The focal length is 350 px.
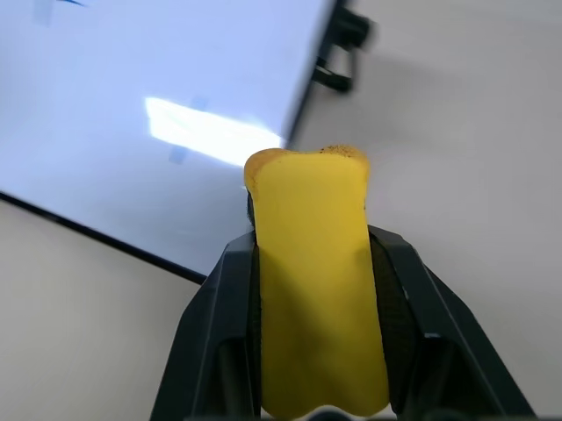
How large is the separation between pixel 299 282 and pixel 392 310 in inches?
0.82

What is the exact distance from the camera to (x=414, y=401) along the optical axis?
0.220 ft

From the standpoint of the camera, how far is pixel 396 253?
7.7 cm

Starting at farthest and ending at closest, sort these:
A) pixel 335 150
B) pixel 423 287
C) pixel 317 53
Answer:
pixel 317 53, pixel 335 150, pixel 423 287

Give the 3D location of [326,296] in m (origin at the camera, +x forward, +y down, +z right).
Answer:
(0.079, 0.020, 0.011)

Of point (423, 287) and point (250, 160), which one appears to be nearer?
point (423, 287)

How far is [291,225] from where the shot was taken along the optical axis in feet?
0.276

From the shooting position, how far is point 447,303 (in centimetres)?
6.5

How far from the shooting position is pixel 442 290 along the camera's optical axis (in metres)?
0.068

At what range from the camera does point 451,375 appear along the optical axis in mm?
61

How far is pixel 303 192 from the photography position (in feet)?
0.285

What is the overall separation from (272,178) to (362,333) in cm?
4.2

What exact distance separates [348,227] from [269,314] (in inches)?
1.09

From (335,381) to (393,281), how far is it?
0.086 feet

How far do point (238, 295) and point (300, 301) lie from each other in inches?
0.69

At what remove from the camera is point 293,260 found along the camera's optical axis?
0.266 feet

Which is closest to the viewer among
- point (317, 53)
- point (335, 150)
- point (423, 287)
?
point (423, 287)

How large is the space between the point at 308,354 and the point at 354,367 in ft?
0.034

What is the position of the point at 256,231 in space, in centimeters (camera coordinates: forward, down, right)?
(8.6, 0.5, -0.5)

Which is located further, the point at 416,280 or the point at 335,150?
the point at 335,150

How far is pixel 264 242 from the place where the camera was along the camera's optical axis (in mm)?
83

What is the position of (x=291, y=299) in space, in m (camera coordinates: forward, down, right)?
(0.079, 0.020, 0.003)
